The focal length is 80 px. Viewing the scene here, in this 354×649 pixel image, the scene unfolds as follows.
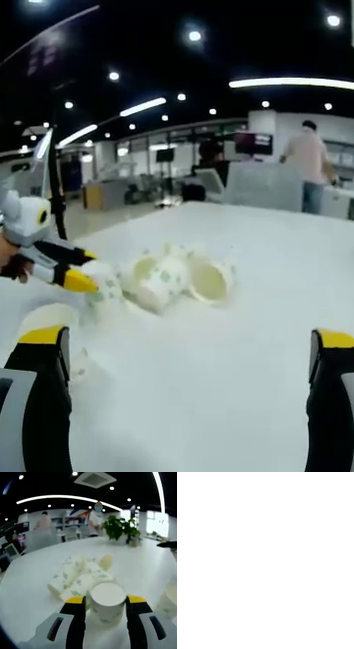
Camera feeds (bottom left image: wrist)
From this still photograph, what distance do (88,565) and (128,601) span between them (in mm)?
156

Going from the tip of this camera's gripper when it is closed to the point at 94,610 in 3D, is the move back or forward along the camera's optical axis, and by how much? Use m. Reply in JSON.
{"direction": "back", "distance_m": 0.027}

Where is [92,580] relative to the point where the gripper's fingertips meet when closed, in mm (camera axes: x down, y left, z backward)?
(-11, 13, -43)

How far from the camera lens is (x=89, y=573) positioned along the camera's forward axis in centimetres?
18.2

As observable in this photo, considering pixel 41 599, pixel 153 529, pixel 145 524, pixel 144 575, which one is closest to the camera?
pixel 41 599

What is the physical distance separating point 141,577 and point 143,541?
1038mm

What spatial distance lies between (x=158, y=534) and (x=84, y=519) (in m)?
5.012

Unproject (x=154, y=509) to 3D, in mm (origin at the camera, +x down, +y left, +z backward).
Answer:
(-3403, -3955, -2881)

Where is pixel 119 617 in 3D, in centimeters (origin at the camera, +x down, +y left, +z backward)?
(8.9, -4.4, -9.3)

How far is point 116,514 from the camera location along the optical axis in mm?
5211

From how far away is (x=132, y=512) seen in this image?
1.618 m

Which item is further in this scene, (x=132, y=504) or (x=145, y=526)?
(x=145, y=526)

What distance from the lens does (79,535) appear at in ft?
9.609

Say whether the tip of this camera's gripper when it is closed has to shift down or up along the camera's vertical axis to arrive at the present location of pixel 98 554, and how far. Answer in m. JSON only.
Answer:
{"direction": "up", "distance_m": 0.090}

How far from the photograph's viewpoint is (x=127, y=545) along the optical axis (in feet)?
2.302

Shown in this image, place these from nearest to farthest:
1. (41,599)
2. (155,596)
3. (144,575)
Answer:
(155,596) < (41,599) < (144,575)

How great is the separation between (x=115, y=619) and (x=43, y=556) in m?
0.604

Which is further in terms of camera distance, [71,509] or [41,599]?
[71,509]

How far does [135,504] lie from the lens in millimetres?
3343

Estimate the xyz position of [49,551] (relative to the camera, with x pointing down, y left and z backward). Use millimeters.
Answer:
(-79, 359, -654)

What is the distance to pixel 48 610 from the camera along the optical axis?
0.151m

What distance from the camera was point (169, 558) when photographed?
37.9 centimetres

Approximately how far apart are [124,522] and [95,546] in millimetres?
349

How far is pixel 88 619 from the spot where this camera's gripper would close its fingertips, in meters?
0.076

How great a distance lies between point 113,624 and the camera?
0.098 metres

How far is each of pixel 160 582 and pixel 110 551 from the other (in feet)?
1.317

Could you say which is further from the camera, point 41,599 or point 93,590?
point 41,599
